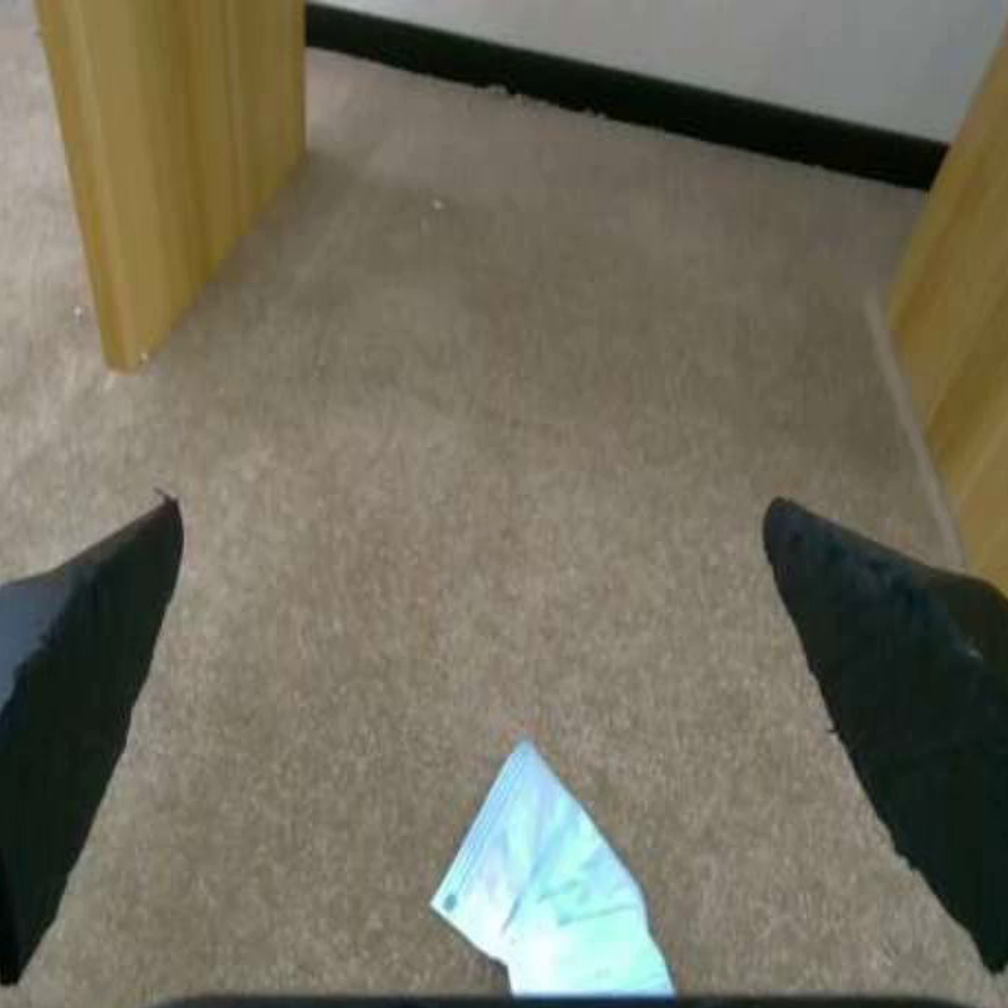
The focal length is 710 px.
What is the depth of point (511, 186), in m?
0.83
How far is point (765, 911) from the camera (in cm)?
37.3
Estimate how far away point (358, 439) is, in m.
0.56
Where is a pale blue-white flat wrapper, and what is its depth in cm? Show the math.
Location: (551, 892)
Edge pixels: (487, 957), (615, 853)
Size in pixels = sqrt((615 - 487)**2 + (957 - 853)**2) = 165 px
Actual size ~ 7.8 cm
Distance from the camera = focal length * actual size / size in pixels = 710 * 7.8 / 165 = 33.6 cm
